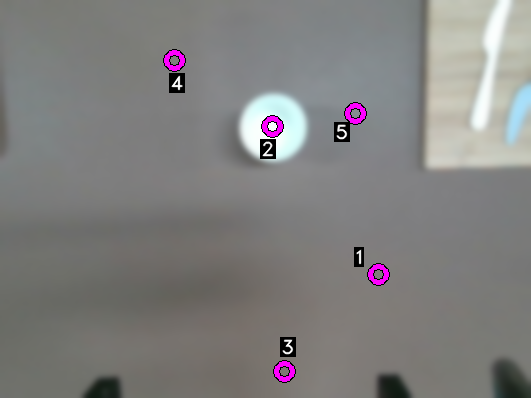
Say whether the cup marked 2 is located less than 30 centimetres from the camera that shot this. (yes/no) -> no
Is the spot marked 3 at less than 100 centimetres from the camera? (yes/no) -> yes
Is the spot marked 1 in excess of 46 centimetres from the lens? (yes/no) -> yes
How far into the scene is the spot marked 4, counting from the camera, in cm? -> Looks like 57.4 centimetres.
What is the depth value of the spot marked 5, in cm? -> Roughly 57.9 centimetres.
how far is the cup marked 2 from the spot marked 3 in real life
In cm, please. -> About 35.6 centimetres apart.
